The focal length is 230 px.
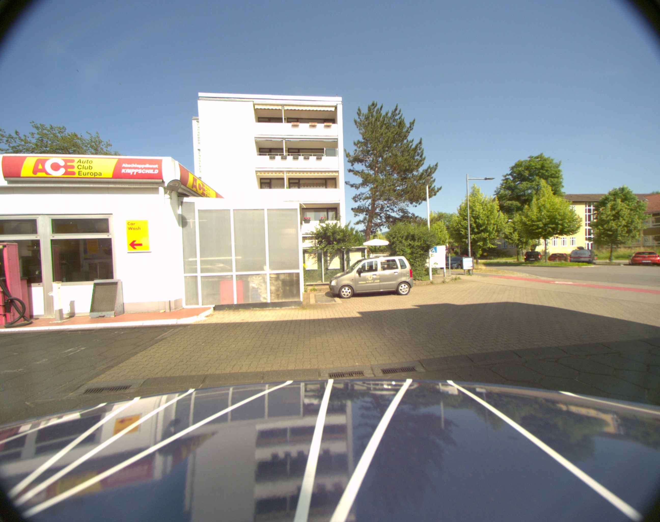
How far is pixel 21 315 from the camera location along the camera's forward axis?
5803 millimetres

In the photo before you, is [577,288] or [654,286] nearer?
[577,288]

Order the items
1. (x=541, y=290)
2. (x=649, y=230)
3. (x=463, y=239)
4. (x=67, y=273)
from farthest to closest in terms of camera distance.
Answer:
(x=649, y=230), (x=463, y=239), (x=67, y=273), (x=541, y=290)

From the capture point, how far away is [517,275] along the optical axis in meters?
17.1

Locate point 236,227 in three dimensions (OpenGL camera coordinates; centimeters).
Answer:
(-295, 111, -724)

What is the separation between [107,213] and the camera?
6.39m

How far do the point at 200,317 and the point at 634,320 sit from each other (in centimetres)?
1053

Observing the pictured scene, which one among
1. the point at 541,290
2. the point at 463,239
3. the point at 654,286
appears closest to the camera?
the point at 541,290

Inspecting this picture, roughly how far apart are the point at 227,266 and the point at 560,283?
16.0m

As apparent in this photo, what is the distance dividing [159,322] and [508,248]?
67034 mm

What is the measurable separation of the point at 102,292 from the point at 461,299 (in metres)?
11.3

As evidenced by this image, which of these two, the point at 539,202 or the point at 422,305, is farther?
the point at 539,202

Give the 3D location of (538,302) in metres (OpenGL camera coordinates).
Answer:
(6.55, -1.22, -7.34)

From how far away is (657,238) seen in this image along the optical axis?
49692mm

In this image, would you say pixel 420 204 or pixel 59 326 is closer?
pixel 59 326

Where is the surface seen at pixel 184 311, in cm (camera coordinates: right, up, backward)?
(-449, -145, -711)

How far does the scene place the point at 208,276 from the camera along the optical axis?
7167 millimetres

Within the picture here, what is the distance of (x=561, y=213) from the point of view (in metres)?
22.5

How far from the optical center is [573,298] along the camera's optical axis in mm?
7612

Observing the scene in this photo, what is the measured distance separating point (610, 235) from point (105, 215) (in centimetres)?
4084

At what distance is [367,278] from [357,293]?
28.7 inches

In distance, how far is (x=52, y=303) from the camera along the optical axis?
6337 mm

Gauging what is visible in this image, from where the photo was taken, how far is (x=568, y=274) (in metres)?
16.7
